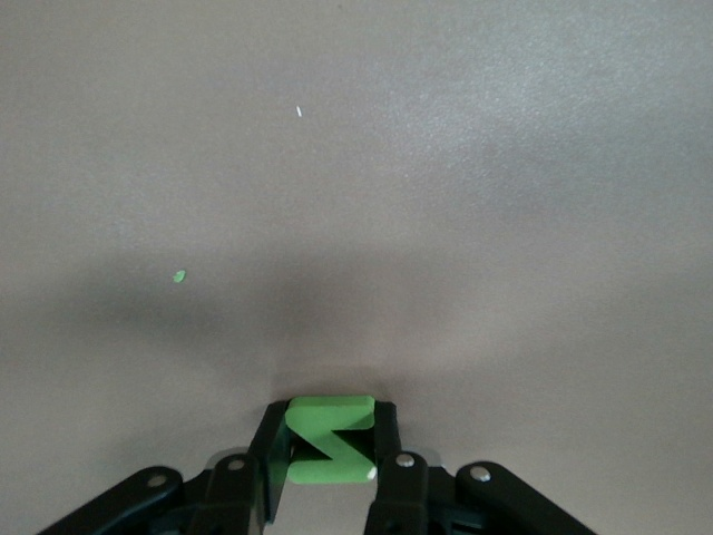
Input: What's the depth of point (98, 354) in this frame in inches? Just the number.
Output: 6.1
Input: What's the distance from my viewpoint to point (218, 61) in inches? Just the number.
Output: 5.5
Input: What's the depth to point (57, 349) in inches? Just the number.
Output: 6.1
